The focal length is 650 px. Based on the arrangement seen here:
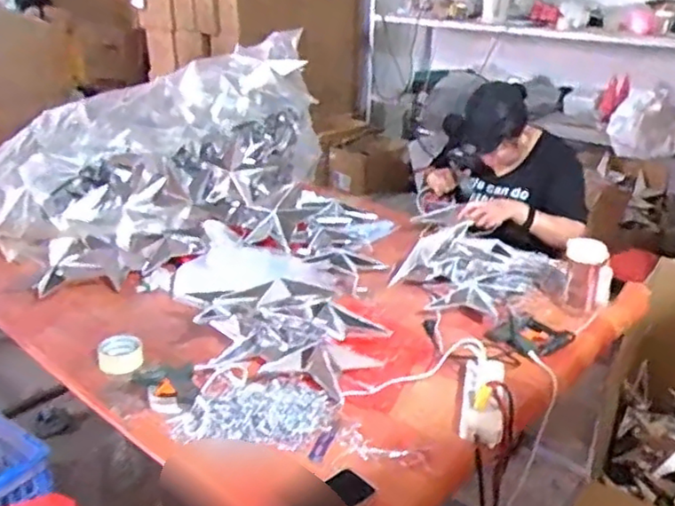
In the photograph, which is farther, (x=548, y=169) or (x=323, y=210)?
(x=548, y=169)

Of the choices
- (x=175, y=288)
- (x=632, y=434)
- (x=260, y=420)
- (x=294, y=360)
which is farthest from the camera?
(x=632, y=434)

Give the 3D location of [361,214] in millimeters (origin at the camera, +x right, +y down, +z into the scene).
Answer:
(68, -112, 1880)

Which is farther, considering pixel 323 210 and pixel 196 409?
pixel 323 210

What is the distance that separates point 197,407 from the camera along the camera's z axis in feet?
3.638

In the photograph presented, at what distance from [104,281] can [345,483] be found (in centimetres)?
76.0

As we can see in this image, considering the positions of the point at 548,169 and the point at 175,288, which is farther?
the point at 548,169

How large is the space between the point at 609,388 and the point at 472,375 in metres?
0.964

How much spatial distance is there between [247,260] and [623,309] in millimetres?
888

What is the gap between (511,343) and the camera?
1358 millimetres

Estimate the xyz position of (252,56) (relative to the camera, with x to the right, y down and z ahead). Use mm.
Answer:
(-250, -580, 1922)

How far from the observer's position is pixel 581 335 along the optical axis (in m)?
1.394

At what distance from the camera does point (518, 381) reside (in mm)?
1259

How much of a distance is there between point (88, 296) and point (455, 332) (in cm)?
83.0

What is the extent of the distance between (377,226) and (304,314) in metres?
0.650

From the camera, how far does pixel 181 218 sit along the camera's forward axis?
162.5 cm

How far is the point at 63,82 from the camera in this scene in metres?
2.301

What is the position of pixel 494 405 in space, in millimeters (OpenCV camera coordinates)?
(274, 266, 1137)

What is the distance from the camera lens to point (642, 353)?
2018 millimetres

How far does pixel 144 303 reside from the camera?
1454mm

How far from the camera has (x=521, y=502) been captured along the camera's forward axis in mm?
1599

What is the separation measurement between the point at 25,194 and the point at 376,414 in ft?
2.937

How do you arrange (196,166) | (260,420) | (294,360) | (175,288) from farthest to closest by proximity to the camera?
(196,166), (175,288), (294,360), (260,420)
